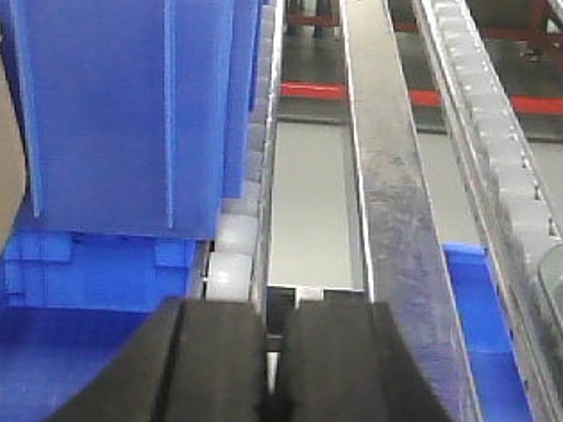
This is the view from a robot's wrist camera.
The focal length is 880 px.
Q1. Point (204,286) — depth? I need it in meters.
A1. 0.404 m

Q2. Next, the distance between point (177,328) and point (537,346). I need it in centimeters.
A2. 32.2 cm

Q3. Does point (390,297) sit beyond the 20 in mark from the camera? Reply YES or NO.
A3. NO

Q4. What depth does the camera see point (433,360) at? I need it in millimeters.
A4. 377 mm

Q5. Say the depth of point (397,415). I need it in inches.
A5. 3.5 in

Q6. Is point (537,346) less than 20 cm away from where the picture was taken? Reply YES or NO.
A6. NO

